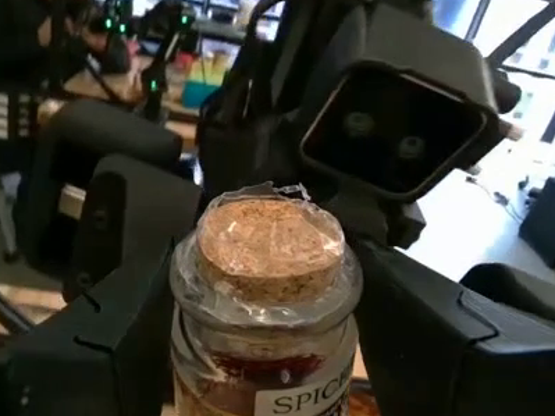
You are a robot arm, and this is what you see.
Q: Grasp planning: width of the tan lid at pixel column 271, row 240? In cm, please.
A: 2.7 centimeters
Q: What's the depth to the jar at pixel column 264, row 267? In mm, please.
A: 81 millimeters
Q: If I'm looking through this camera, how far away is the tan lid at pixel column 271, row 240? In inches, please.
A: 3.4 inches
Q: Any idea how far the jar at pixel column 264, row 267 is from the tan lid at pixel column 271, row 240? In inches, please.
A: 0.3 inches
